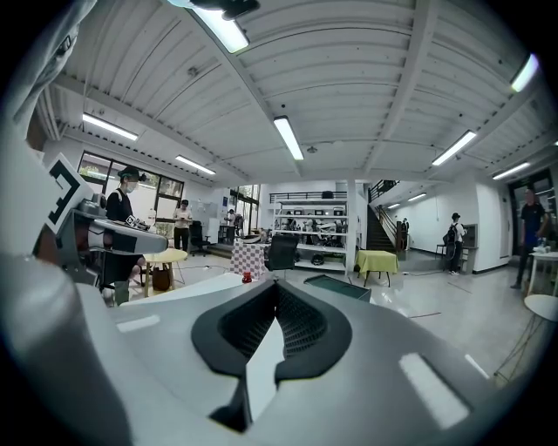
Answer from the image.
the spot at pixel (185, 245) camera distance:
3.5 m
the spot at pixel (166, 164) distance from the spot at pixel (199, 167):
1.7 m
greater camera distance (the spot at pixel (254, 269), the spot at pixel (358, 208)):
the spot at pixel (358, 208)
depth reading for the spot at pixel (166, 164):
3.4 m
